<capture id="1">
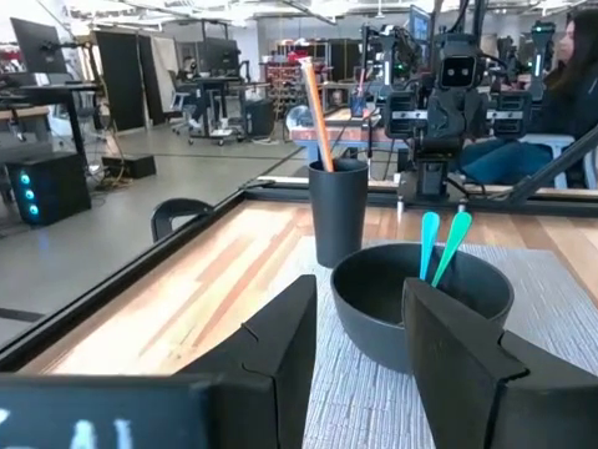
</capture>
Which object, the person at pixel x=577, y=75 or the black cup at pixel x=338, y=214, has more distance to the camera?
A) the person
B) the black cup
A) the person
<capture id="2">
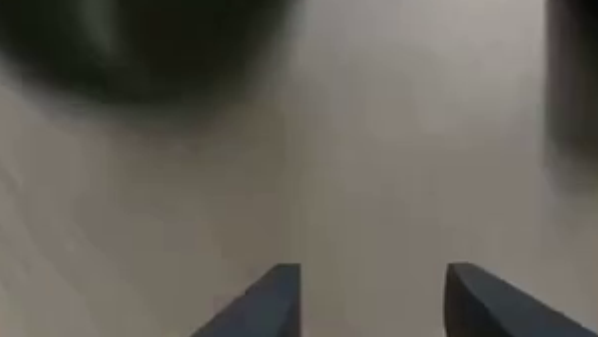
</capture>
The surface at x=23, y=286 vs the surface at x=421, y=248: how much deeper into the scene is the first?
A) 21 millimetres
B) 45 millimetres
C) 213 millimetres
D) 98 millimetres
B) 45 millimetres
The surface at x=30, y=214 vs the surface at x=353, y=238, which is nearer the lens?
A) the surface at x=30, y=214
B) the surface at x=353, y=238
B) the surface at x=353, y=238
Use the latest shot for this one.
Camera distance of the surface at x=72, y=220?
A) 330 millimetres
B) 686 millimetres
A) 330 millimetres
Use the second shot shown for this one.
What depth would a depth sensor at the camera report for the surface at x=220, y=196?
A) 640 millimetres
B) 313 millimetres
B) 313 millimetres
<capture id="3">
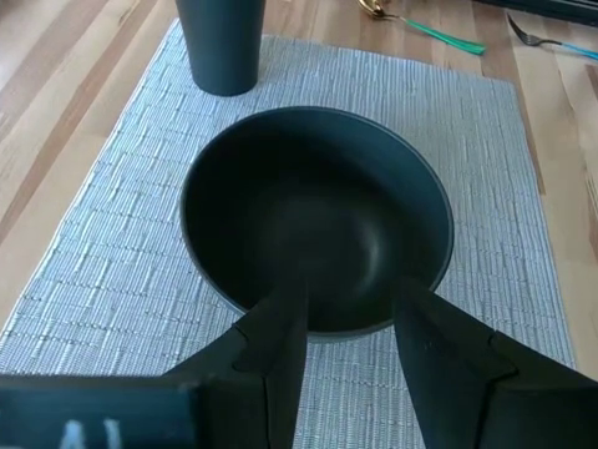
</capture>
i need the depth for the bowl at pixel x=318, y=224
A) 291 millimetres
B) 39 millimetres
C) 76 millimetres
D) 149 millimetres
A) 291 millimetres
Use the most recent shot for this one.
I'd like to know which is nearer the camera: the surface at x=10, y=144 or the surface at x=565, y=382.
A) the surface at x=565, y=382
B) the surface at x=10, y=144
A) the surface at x=565, y=382
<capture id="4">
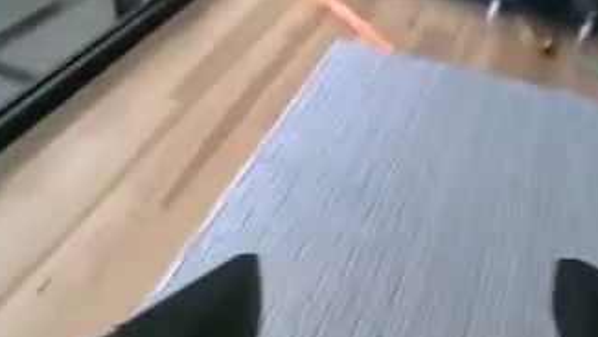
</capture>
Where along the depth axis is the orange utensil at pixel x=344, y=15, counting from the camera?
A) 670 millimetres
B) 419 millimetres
A) 670 millimetres
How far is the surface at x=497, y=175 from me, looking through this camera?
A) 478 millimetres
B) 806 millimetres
A) 478 millimetres
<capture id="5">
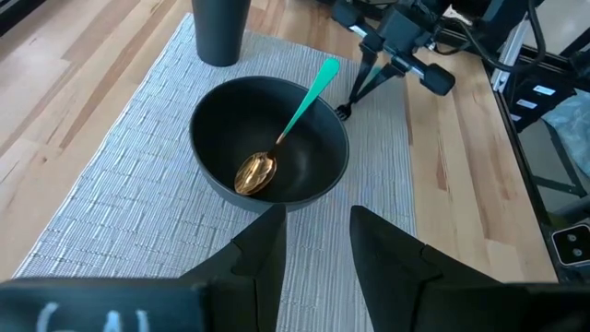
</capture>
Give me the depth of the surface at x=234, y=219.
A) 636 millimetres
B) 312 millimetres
B) 312 millimetres
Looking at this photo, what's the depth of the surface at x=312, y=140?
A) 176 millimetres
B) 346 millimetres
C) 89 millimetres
B) 346 millimetres
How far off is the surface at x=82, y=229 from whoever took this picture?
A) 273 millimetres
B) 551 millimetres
A) 273 millimetres
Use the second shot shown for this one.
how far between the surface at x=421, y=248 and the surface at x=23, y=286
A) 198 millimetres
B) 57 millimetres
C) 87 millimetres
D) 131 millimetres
A) 198 millimetres
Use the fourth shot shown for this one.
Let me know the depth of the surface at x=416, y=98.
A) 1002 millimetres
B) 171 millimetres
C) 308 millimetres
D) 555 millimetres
D) 555 millimetres
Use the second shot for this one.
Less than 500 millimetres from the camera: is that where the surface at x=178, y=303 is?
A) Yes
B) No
A) Yes
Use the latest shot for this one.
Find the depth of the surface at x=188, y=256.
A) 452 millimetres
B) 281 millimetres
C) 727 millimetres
B) 281 millimetres
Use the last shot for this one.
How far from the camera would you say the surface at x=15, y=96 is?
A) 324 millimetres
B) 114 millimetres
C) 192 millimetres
A) 324 millimetres
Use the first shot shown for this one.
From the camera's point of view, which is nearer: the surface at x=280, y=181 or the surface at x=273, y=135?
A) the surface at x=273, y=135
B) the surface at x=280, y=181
B) the surface at x=280, y=181
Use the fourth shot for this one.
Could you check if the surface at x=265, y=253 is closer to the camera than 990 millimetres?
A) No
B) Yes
B) Yes
